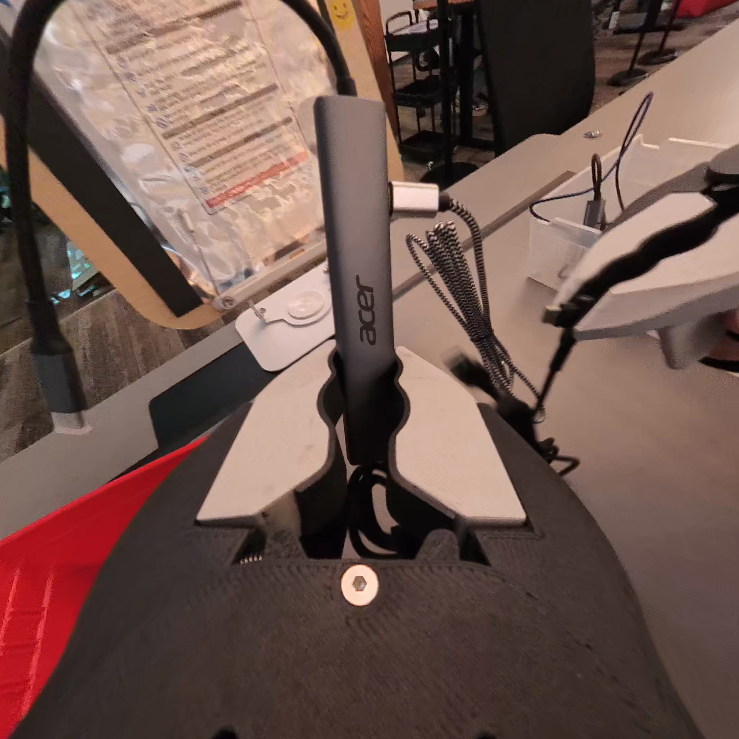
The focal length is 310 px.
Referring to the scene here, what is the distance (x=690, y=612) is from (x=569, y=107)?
1.19 meters

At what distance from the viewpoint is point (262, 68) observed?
28.7 cm

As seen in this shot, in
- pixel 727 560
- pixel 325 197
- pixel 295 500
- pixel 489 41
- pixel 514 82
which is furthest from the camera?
pixel 514 82

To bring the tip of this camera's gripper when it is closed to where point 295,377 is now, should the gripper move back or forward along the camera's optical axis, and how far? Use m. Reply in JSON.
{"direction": "back", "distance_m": 0.039}

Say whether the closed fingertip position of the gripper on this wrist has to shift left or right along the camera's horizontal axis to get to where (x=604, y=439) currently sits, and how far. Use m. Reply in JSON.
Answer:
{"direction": "right", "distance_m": 0.228}

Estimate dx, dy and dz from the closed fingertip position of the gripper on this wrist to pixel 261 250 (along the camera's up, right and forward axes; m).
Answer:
(0.120, -0.117, 0.192)

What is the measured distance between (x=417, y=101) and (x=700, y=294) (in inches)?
98.90

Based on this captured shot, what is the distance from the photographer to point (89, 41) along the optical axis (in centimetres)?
23.4

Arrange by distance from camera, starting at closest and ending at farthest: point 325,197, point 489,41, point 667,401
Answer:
point 325,197, point 667,401, point 489,41

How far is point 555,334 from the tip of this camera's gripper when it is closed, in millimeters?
332

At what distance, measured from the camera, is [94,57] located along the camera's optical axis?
238 millimetres

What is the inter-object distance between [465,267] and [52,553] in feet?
1.38

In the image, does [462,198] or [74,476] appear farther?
[462,198]

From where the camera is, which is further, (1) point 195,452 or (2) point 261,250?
(2) point 261,250

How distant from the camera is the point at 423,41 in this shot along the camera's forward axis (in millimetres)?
1721

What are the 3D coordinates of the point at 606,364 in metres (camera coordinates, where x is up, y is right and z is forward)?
(0.005, 0.262, 0.344)

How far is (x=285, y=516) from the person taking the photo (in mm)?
66

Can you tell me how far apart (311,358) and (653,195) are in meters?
0.20

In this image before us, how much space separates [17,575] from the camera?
26.3 cm

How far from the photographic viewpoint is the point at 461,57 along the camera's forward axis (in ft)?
6.63

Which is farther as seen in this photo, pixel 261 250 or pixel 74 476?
pixel 74 476

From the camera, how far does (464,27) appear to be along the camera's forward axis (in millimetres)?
1884

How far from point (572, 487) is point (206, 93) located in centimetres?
48.3

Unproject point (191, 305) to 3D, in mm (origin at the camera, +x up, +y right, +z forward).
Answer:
(67, -186, 325)

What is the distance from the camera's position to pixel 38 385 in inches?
71.14

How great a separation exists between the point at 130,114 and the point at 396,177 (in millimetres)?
264

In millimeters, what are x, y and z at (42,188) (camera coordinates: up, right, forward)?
(148, -267, 253)
